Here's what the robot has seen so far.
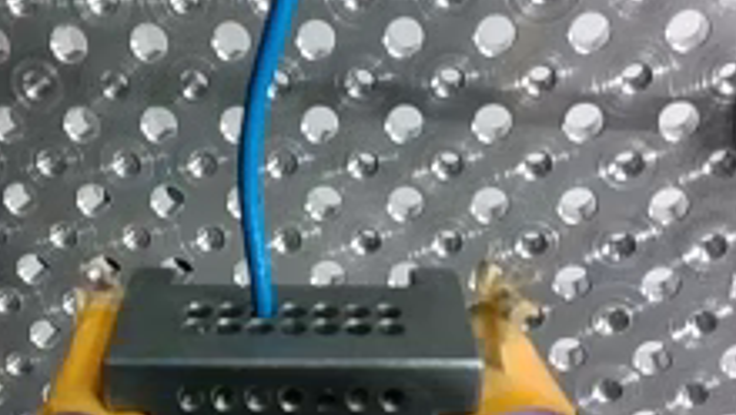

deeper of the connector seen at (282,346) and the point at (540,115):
The point at (540,115).
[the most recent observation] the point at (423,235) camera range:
24.8 cm.
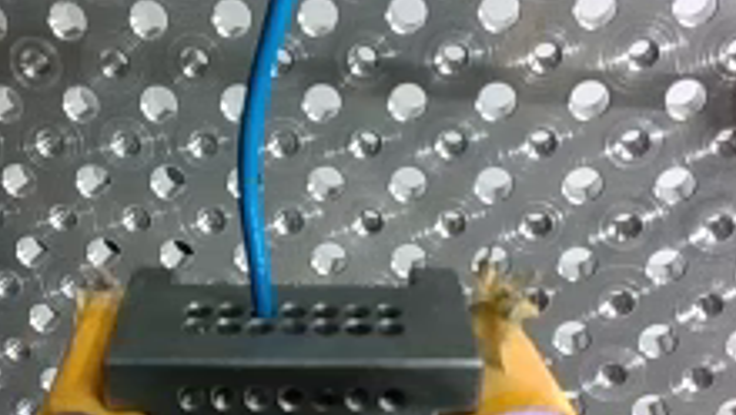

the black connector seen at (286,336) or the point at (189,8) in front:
The black connector seen at (286,336).
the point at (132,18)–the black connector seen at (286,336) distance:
13.8 cm.
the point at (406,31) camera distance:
23.0 cm.
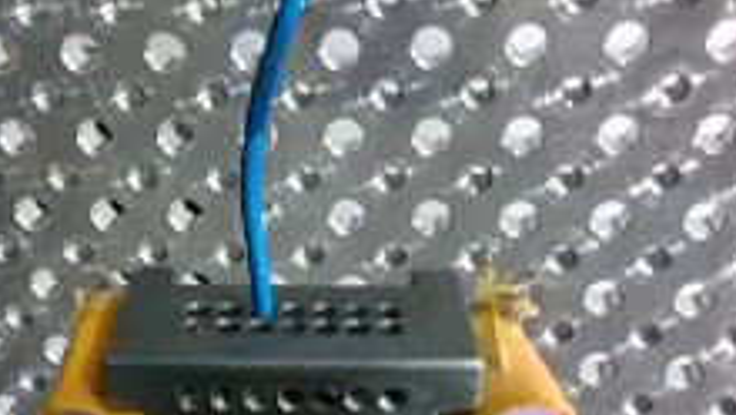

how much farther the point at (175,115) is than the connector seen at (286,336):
11.4 cm.
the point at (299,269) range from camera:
24.7 cm.
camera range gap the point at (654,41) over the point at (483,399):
9.6 cm.
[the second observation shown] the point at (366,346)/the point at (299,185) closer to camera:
The point at (366,346).
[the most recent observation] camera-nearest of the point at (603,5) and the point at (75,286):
The point at (603,5).
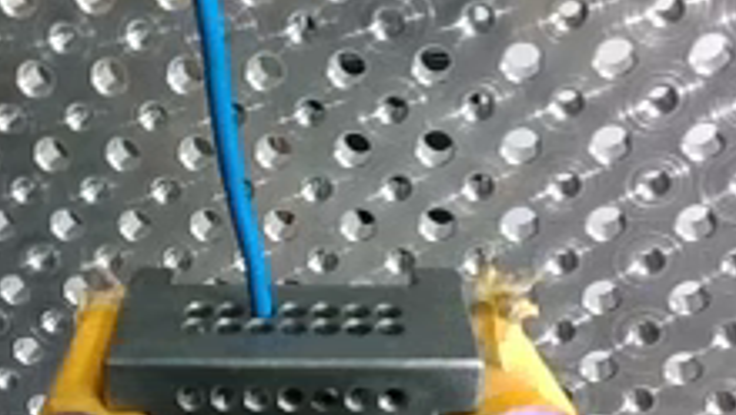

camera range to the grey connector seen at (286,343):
11.8 cm.
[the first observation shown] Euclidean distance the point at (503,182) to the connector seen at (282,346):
13.2 cm.
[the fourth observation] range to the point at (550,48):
23.2 cm.
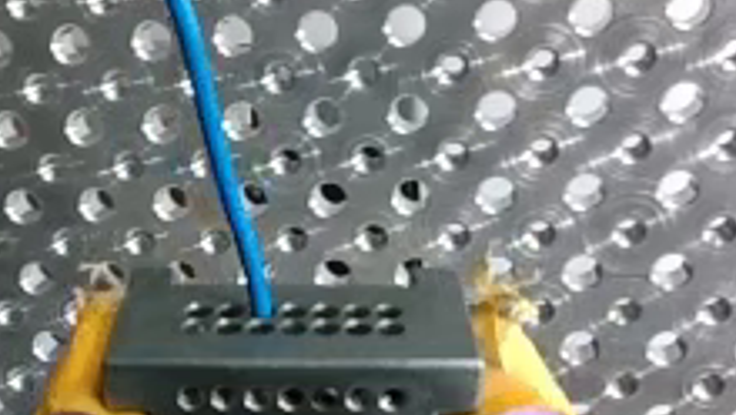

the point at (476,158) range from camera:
23.9 cm.
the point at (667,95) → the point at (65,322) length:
16.1 cm.
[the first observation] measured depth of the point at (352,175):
24.4 cm.
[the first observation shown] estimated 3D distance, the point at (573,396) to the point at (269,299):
15.4 cm.
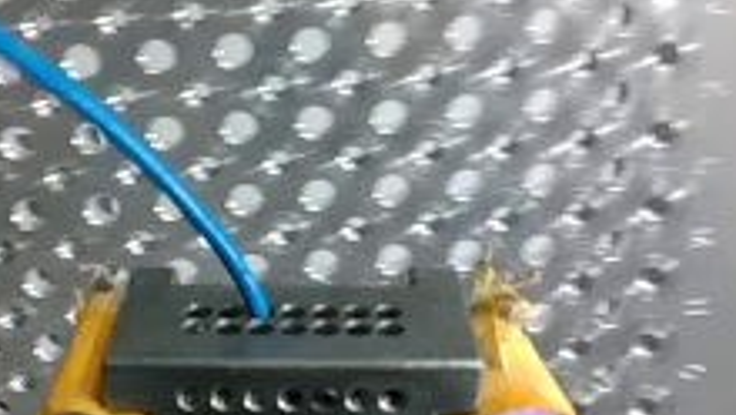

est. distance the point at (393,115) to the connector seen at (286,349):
15.7 cm.
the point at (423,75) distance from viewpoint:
26.6 cm.
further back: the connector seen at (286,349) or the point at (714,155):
The point at (714,155).
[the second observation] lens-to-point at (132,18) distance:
23.5 cm.
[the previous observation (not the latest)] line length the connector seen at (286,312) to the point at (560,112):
12.6 cm.
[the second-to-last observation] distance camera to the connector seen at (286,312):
12.5 cm.
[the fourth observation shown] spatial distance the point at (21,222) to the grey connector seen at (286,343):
17.3 cm.
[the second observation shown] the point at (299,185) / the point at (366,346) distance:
13.1 cm.
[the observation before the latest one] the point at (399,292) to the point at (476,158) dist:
11.5 cm.
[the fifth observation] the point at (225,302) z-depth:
12.6 cm.
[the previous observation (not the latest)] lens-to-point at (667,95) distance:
23.1 cm.
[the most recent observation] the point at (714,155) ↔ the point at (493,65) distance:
6.4 cm.
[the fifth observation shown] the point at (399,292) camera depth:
12.8 cm.
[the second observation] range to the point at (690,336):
25.0 cm.
